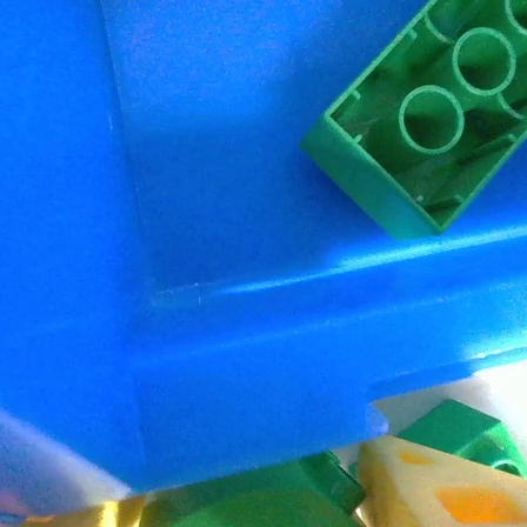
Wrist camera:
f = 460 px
(1) To approach the green brick at (282, 514) from the side facing the green lego at (494, 91), do I come in from the left or right, in the camera view?
Solution: right
(2) Suppose each object is pasted where the other one was. Is the green lego at (494, 91) now to the left or right of the green brick at (282, 514)?
Solution: left
